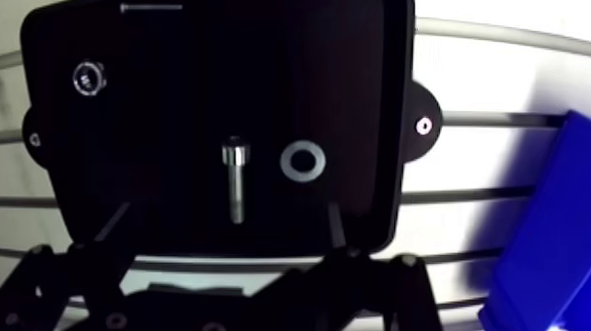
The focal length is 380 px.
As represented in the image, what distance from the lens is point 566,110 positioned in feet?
0.618

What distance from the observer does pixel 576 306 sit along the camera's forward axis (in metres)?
0.224

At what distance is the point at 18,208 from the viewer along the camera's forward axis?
21.7 centimetres

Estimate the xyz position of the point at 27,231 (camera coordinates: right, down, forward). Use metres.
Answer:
(-0.202, 0.049, 0.225)

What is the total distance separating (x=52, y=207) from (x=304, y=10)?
0.207m

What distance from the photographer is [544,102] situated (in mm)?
187

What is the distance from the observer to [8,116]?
0.187 meters

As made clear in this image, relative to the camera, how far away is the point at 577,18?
16.2 cm

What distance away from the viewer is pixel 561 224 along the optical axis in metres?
0.180

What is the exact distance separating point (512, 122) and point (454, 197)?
60 mm

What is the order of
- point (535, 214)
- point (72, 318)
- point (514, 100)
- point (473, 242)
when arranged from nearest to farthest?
point (514, 100) → point (535, 214) → point (473, 242) → point (72, 318)

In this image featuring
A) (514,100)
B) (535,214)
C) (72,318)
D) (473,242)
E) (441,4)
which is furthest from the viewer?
(72,318)

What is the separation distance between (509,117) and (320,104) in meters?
0.118

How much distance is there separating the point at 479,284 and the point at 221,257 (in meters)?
0.191

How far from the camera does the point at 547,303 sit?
0.569 feet

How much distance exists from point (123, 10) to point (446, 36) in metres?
0.163

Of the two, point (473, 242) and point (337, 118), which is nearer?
point (337, 118)

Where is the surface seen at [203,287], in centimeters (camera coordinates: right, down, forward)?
(-6.4, 8.4, 24.1)

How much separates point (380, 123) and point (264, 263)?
11.7cm

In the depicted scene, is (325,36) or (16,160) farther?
(16,160)

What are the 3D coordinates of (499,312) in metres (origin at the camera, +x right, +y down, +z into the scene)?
(0.142, 0.102, 0.217)

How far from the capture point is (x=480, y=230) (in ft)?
0.742
